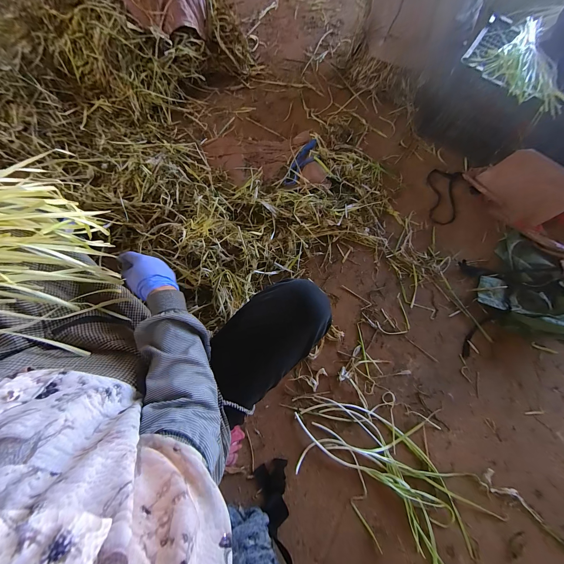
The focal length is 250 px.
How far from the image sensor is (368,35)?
1109 mm

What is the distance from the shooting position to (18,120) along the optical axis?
2.879ft

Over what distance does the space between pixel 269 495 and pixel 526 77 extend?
1573 mm

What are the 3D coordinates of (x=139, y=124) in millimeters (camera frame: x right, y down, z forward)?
(-580, -641, 1010)

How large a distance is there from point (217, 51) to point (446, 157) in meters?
1.108

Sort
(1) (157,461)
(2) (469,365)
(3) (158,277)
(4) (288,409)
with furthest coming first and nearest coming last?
(2) (469,365)
(4) (288,409)
(3) (158,277)
(1) (157,461)

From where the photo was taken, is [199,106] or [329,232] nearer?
[329,232]

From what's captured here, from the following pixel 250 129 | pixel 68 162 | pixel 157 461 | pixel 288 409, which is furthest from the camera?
pixel 250 129

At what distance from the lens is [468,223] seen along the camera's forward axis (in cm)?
98.7

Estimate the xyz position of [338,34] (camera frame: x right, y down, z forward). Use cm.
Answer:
(32.1, -139.9, 140.3)

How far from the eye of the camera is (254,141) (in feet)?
3.480

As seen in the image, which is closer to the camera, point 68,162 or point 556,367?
point 556,367

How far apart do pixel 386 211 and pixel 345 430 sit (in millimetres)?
783

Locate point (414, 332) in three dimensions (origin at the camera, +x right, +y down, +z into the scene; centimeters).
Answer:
(43.3, 16.6, 81.5)

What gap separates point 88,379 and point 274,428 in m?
0.536

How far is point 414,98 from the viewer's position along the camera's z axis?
116.2 cm

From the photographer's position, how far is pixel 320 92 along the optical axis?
123.1 centimetres

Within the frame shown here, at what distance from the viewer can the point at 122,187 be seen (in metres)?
0.884

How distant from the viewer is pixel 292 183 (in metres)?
0.960

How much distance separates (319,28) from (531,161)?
4.402 feet

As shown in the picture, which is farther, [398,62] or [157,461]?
[398,62]

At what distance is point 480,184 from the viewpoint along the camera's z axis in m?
1.032

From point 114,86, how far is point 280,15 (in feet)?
3.679
